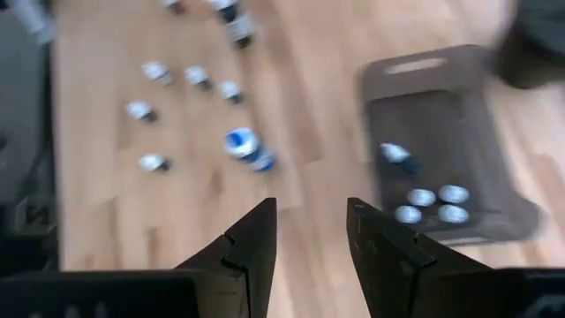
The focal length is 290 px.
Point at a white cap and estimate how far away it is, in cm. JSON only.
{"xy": [454, 215], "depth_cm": 29.1}
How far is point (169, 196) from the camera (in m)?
0.400
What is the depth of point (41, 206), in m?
0.401
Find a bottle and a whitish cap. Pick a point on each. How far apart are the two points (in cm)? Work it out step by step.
Bottle: at (244, 147), depth ≈ 29.3 cm
Whitish cap: at (409, 215), depth ≈ 30.1 cm
Gap across the image ≈ 18.7 cm
Depth gap = 30.1 - 29.3 = 0.8 cm
Total distance = √(gap across the image² + depth gap²) = √(18.7² + 0.8²) = 18.7 cm
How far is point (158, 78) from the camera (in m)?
0.418
